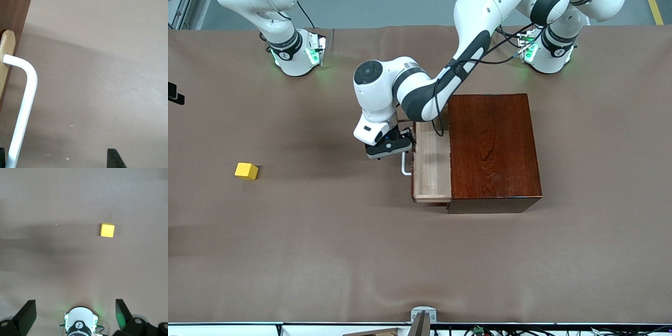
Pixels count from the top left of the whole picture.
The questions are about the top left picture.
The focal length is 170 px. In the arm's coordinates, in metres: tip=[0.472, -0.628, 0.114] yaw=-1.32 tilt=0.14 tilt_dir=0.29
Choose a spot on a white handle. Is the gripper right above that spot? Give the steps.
White handle: at (22, 117)
Going straight down, the gripper lands at: (61, 133)
Offset right in the picture ≈ -0.024 m
Offset up in the picture ≈ 0.041 m
Picture right, in the arm's axes = (cos(yaw), sin(yaw)) = (cos(-1.32), sin(-1.32)) = (0.248, -0.969)
Picture up, in the arm's axes = (-sin(yaw), cos(yaw)) = (0.969, 0.248)
Move = offset right * picture right + offset up * picture up = -0.024 * (0.248, -0.969) + 0.041 * (0.969, 0.248) = (0.034, 0.033) m
New position = tip + move = (0.472, -0.628) + (0.034, 0.033) = (0.506, -0.595) m
Distance to move = sqrt(0.034^2 + 0.033^2) = 0.047 m
Lined up (within 0.02 m)? 0.047 >= 0.02, so no
